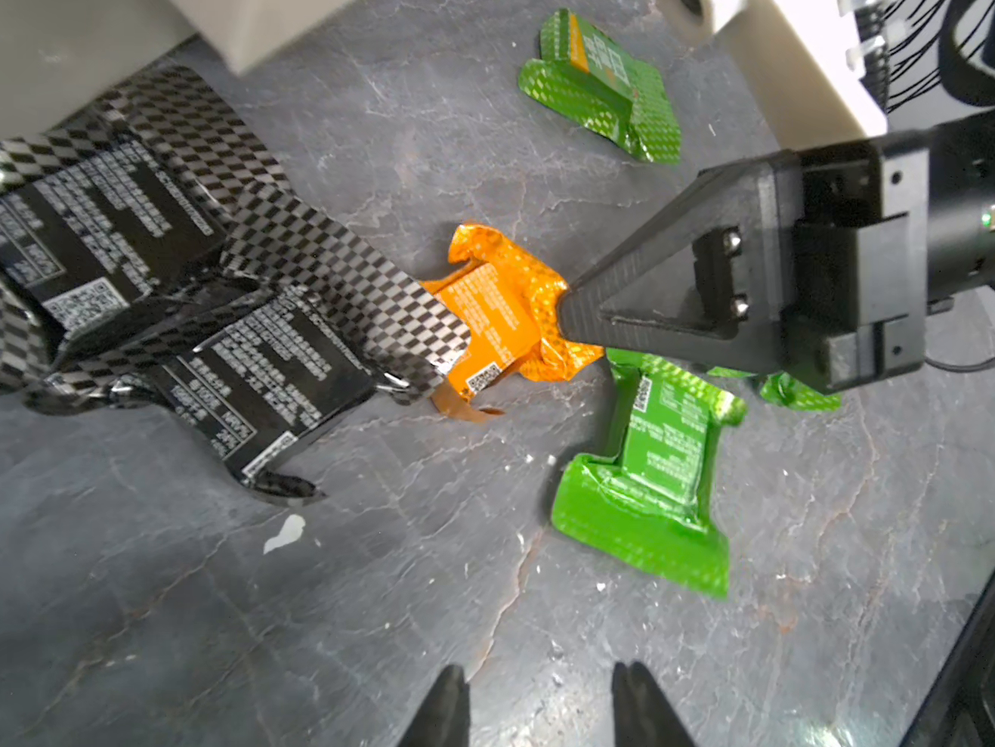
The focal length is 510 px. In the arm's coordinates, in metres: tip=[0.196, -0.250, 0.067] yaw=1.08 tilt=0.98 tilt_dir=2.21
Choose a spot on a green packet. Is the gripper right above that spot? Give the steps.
Green packet: at (588, 81)
Where the gripper would land: (424, 660)
Error right in the image ≈ 0.053 m
Error up in the image ≈ 0.231 m
Image right, in the arm's axes = (cos(yaw), sin(yaw)) = (cos(1.08), sin(1.08)) = (0.471, 0.882)
Image up, in the arm's axes = (-sin(yaw), cos(yaw)) = (-0.882, 0.471)
Move = error right × image right + error up × image up = 0.053 × (0.471, 0.882) + 0.231 × (-0.882, 0.471) = (-0.179, 0.156) m
New position = tip + move = (0.196, -0.250) + (-0.179, 0.156) = (0.017, -0.094) m
Length of the move = √((-0.179)² + 0.156²) = 0.237 m
Lined up (within 0.02 m)? 0.237 ≥ 0.02, so no
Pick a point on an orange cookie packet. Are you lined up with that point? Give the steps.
Orange cookie packet: at (502, 292)
Where the gripper would land: (424, 660)
Error right in the image ≈ 0.012 m
Error up in the image ≈ 0.107 m
Image right, in the arm's axes = (cos(yaw), sin(yaw)) = (cos(1.08), sin(1.08)) = (0.471, 0.882)
Image up, in the arm's axes = (-sin(yaw), cos(yaw)) = (-0.882, 0.471)
Move = error right × image right + error up × image up = 0.012 × (0.471, 0.882) + 0.107 × (-0.882, 0.471) = (-0.089, 0.061) m
New position = tip + move = (0.196, -0.250) + (-0.089, 0.061) = (0.107, -0.189) m
Length of the move = √((-0.089)² + 0.061²) = 0.108 m
Lined up (within 0.02 m)? 0.108 ≥ 0.02, so no
